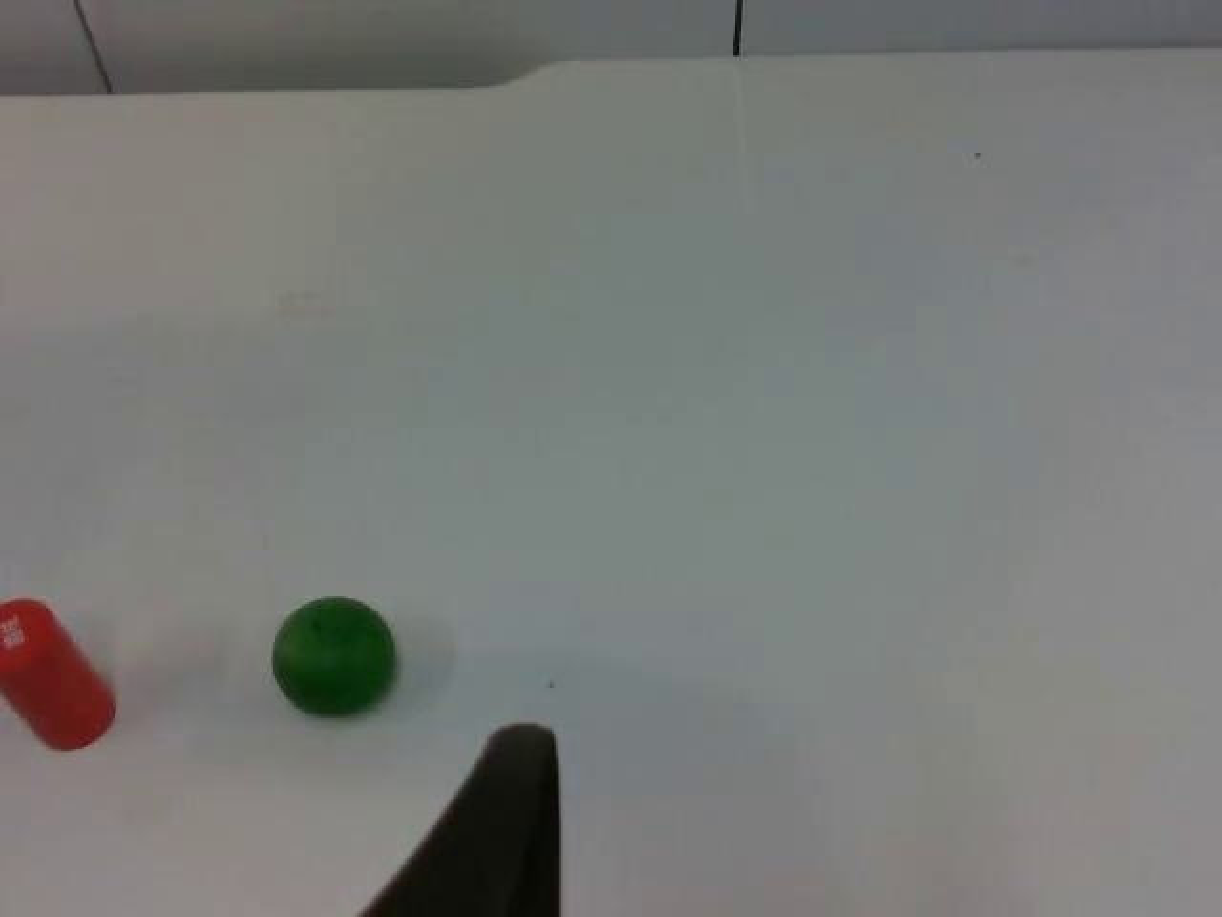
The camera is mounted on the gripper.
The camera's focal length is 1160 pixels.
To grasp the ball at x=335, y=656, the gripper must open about 4.4 centimetres.
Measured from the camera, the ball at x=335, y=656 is 41.0 centimetres away.
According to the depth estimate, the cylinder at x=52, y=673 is 39.7 centimetres from the camera.
